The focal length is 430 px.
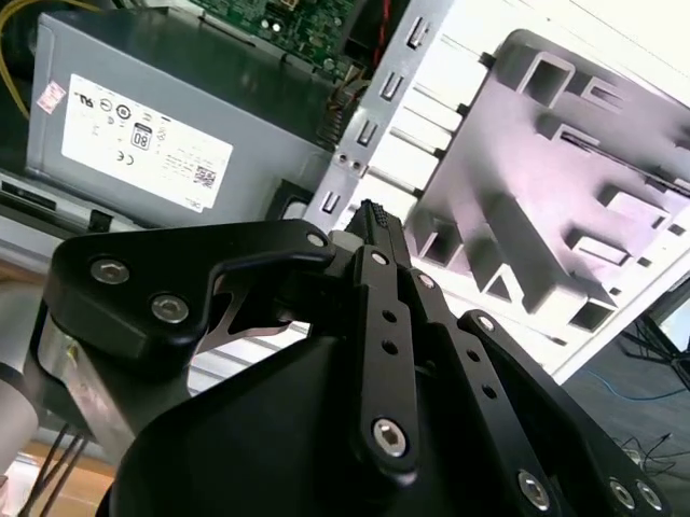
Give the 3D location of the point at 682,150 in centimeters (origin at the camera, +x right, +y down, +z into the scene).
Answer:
(27.9, -8.6, 34.7)

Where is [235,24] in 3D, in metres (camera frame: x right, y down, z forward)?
(-0.078, -0.167, 0.306)

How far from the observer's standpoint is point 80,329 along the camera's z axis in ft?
0.238

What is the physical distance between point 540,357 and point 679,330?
119.5cm

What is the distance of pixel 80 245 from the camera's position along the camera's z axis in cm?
7.8

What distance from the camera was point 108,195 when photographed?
0.731 feet

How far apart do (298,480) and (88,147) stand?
0.210m

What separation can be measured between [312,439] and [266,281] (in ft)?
0.155

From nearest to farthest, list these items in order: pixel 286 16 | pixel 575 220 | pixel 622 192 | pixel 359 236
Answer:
pixel 359 236 < pixel 286 16 < pixel 622 192 < pixel 575 220

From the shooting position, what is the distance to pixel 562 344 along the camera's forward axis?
0.475m

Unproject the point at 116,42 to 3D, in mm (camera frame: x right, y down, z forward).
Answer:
(-103, -97, 192)

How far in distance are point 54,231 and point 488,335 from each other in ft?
0.730

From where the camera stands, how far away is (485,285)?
0.379m

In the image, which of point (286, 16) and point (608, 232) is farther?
point (608, 232)

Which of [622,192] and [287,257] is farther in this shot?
[622,192]

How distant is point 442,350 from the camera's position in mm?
98

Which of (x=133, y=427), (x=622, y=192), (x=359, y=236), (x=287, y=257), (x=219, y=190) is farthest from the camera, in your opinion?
(x=622, y=192)

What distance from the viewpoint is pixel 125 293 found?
0.074 m

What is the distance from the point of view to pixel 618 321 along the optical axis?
1.480 ft

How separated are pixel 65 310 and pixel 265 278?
4.4 cm

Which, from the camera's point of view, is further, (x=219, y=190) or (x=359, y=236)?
(x=219, y=190)

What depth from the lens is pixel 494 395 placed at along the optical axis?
3.43 inches

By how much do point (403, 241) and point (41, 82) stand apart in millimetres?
183
